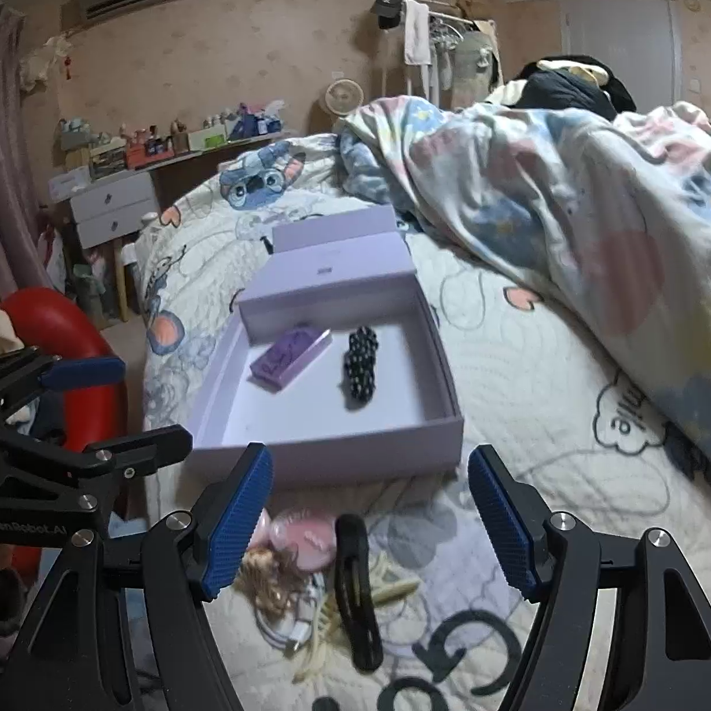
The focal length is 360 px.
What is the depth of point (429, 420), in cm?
30.5
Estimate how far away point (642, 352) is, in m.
0.288
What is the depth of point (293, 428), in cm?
32.1
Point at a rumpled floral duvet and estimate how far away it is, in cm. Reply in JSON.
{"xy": [639, 219], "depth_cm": 27.8}
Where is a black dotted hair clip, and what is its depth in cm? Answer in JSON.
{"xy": [359, 365], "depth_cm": 33.8}
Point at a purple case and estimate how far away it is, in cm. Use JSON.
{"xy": [290, 355], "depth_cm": 37.9}
